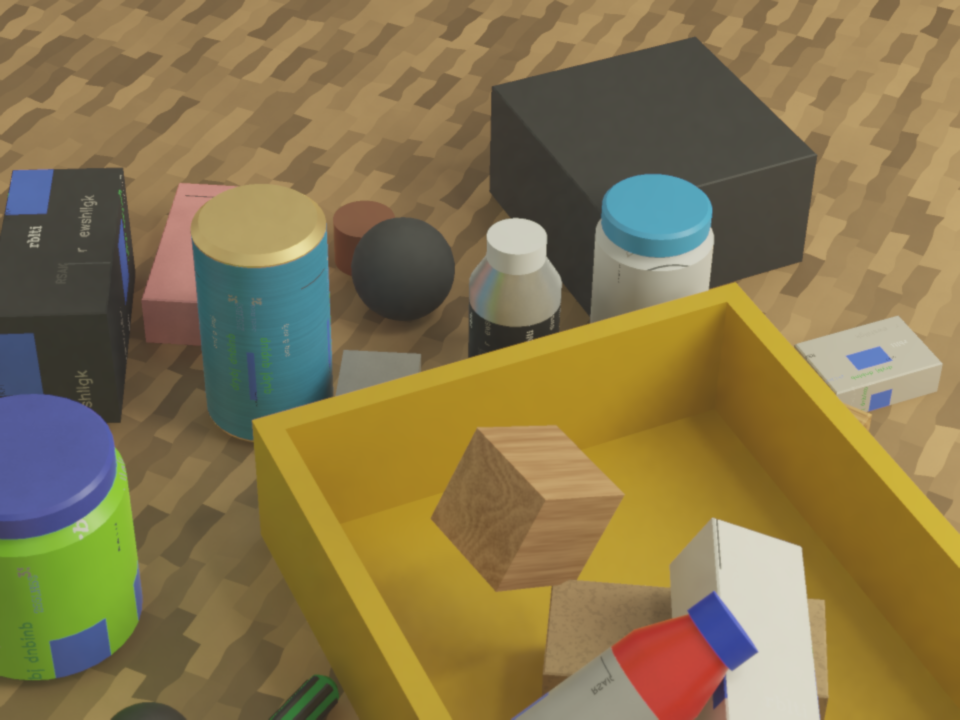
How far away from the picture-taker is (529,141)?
1164mm

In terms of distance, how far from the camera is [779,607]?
87.1 cm

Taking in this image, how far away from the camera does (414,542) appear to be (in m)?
1.014

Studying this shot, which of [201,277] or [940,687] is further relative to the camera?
[201,277]

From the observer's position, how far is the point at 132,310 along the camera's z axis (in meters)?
1.152

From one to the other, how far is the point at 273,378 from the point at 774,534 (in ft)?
0.851

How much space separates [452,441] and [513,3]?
481mm

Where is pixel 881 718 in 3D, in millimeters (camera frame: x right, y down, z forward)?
(180, 161, 933)

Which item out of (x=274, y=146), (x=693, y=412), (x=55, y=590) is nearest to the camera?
(x=55, y=590)

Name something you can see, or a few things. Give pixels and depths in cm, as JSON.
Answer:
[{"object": "ball", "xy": [403, 268], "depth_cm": 111.0}, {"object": "box", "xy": [874, 364], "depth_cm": 109.4}]

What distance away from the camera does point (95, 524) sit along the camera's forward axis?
902 millimetres

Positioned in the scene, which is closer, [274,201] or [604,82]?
[274,201]

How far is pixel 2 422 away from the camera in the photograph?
92.4 centimetres

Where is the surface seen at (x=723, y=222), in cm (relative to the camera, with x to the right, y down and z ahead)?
(13.4, -7.6, 114.6)

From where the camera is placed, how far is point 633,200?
1.069 meters

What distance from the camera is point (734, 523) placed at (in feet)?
3.369

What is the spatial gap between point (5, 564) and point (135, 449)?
7.14 inches

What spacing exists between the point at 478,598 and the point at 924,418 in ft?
0.886
